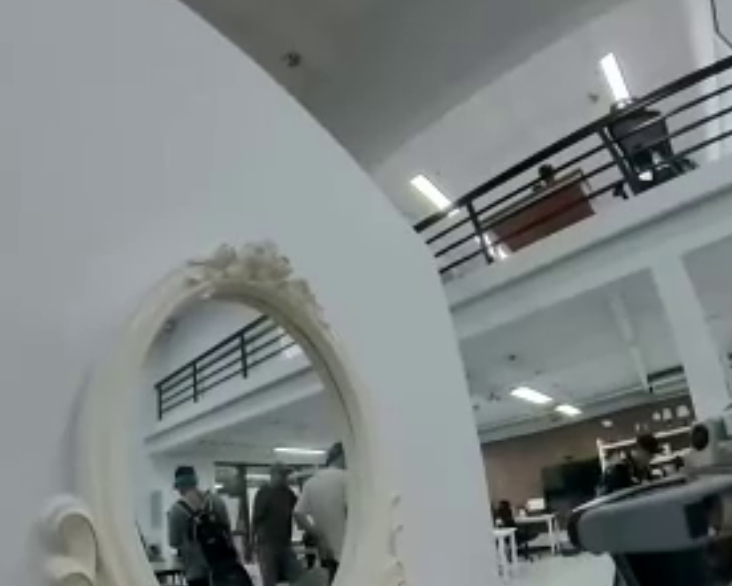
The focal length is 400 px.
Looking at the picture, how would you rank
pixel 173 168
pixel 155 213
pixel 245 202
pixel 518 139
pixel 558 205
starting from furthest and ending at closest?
pixel 518 139 > pixel 558 205 > pixel 245 202 > pixel 173 168 > pixel 155 213

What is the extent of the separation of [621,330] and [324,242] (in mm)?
4002

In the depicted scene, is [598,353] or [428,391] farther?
[598,353]

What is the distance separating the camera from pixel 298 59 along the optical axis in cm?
457.1

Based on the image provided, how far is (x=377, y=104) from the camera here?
4.792m

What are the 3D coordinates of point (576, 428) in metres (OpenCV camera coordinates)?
(3.423, 1.941, 5.964)

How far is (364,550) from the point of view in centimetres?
63.2

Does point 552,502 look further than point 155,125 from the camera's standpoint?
Yes

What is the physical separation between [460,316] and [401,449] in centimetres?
282.8

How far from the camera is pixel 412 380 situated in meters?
1.057

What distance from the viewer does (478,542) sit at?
3.264ft

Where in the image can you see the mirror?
[234,438]

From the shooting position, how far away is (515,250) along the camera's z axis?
364.2cm

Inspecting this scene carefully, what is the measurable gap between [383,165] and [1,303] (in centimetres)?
511.5

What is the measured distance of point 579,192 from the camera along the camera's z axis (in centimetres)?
343.5

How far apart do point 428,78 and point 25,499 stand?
201.66 inches

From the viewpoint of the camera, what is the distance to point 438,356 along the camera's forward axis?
49.96 inches

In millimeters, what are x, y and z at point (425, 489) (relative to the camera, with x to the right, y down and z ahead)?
(158, 453, 877)
